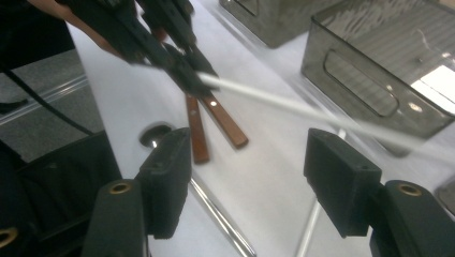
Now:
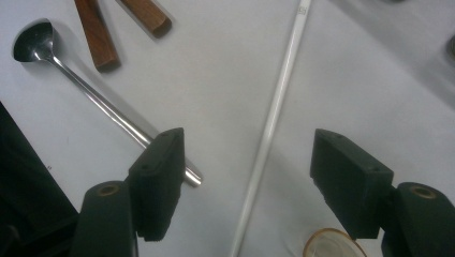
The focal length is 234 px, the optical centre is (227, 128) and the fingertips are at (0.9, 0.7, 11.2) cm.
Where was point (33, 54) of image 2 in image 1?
[153, 143]
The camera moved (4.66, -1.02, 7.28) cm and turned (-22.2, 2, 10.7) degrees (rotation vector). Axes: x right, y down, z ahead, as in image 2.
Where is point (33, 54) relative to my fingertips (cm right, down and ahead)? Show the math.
Same point in image 1: (153, 143)
Lens distortion: small
Corrected for the turn = (153, 143) rotated by (22.2, -2, -10.7) degrees = (136, 65)
Shift in x = 136 - 33 = 103 px
Pixels from centre = 136 - 227 = -91 px
Depth = (focal length * move right - pixels from centre * move ahead) / shift = (234 * 4.66 - (-91) * 7.28) / 103 = (1090.44 - (-662.48)) / 103 = 1752.92 / 103 = 17.0 cm
Right of the camera: about -14.2 cm
Down from the camera: about -5.5 cm
From the fingertips = (right, down, depth) - fingertips = (-14.2, -5.5, 17.0) - (0.9, 0.7, 11.2) = (-15.1, -6.2, 5.8) cm
Is that point where the fingertips would close? no
